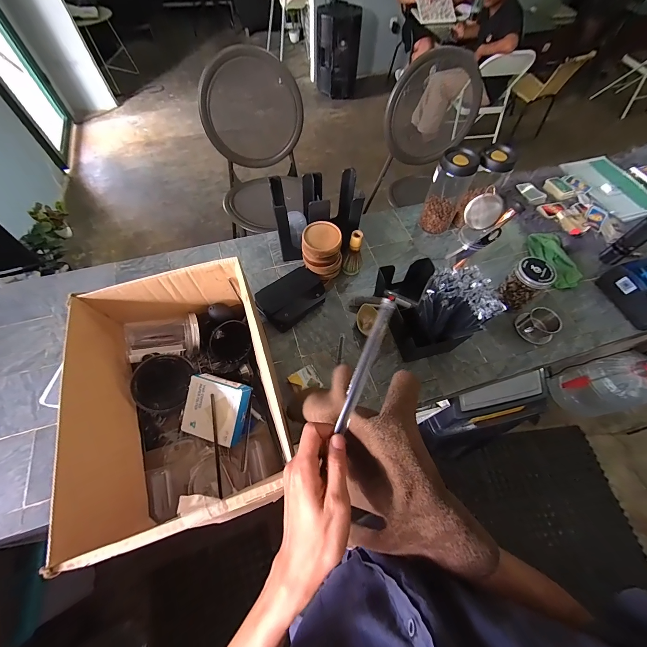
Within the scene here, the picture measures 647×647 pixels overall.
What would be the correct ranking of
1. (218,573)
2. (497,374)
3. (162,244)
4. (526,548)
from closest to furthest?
(497,374) < (218,573) < (526,548) < (162,244)

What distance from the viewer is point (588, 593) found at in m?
1.305

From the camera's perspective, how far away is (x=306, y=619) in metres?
0.373

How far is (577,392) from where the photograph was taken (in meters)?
1.630

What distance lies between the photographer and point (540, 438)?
1.617 meters

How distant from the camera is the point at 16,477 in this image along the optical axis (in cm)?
59.9

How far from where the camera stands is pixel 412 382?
36.7 centimetres

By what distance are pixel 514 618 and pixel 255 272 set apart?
82.6 centimetres

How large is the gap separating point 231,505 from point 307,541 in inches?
5.83

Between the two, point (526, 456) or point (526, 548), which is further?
point (526, 456)

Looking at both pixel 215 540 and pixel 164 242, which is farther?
pixel 164 242

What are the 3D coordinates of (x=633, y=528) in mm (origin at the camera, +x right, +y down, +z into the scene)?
(1589, 1052, 1477)

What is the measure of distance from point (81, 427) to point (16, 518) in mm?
364

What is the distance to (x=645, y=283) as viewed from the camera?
778 millimetres

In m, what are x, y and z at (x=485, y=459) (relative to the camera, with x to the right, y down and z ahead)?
(0.874, 0.732, 1.550)

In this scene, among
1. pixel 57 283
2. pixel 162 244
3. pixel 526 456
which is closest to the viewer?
pixel 57 283

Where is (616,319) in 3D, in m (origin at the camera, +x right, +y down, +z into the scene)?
(0.852, -0.012, 0.838)

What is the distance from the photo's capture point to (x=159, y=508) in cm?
49.7

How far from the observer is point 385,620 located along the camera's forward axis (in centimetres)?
30.9

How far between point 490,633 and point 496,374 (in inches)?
23.02

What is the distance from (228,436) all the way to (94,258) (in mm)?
2412

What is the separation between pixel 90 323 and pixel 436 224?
0.940 metres

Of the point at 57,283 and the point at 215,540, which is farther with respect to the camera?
the point at 215,540
